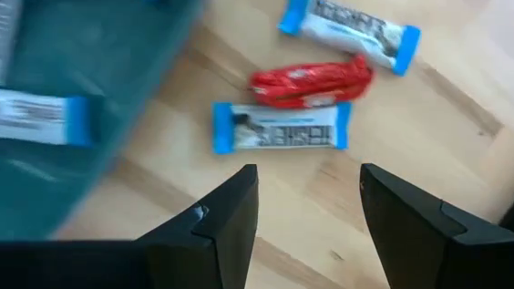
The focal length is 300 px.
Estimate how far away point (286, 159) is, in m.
0.212
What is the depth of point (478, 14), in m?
0.214
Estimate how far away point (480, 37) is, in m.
0.216
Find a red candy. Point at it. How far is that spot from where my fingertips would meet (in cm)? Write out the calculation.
Where the fingertips would meet: pixel (318, 179), depth ≈ 10.9 cm
Red candy: pixel (302, 86), depth ≈ 18.9 cm
Ahead = object depth - fingertip depth = 18.9 - 10.9 = 8.0 cm
Right of the fingertips ≈ -0.2 cm
Down from the fingertips ≈ -4.6 cm
Total distance = √(ahead² + right² + down²) = √(8.0² + (-0.2)² + (-4.6)²) = 9.2 cm
